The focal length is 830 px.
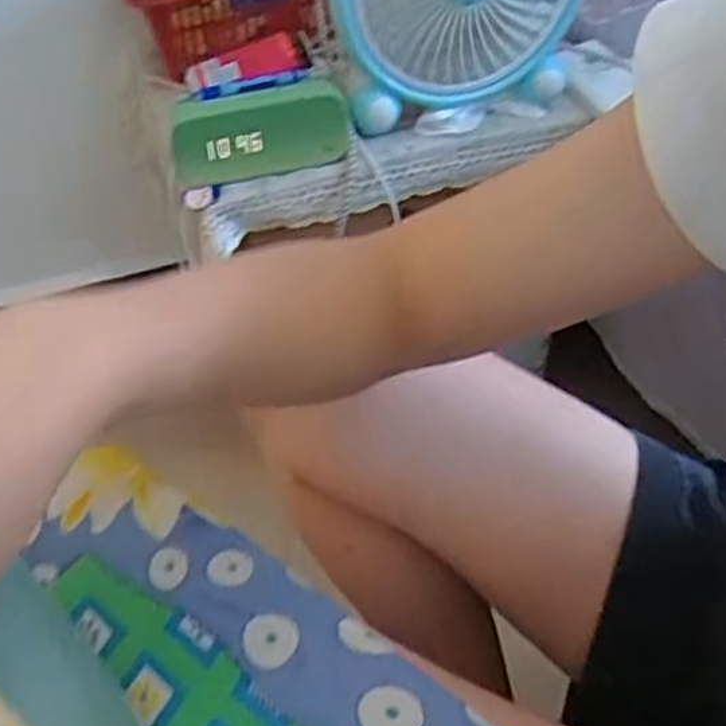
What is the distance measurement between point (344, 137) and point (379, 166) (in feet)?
0.128

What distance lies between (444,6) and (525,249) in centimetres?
42.6

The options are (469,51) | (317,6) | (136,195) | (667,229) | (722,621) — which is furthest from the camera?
(136,195)

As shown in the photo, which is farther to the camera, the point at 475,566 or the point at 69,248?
the point at 69,248

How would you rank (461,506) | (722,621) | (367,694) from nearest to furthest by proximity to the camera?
(367,694) → (722,621) → (461,506)

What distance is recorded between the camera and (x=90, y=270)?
1156 mm

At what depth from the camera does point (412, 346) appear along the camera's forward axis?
1.176 ft

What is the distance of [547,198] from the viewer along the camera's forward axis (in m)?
0.339

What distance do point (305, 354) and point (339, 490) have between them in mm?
190

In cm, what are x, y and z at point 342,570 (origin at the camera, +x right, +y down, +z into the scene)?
(-1.4, 12.8, 51.4)

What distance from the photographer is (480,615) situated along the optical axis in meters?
0.528

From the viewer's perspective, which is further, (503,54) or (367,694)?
(503,54)

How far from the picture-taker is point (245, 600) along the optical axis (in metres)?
0.293

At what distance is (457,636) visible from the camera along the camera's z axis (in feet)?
1.716

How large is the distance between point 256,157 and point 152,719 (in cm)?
54.0

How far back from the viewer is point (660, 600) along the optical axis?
1.583 ft

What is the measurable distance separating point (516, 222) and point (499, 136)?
45.6cm

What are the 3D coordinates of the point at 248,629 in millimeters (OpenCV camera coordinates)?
(-40, 92, 284)

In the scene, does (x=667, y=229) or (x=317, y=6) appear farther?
(x=317, y=6)

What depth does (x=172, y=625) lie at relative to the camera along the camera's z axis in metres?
0.286

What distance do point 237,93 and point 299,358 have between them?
0.449 meters

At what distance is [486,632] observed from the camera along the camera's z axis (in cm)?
52.5

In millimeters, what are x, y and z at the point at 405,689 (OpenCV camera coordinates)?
(13, 105, 270)
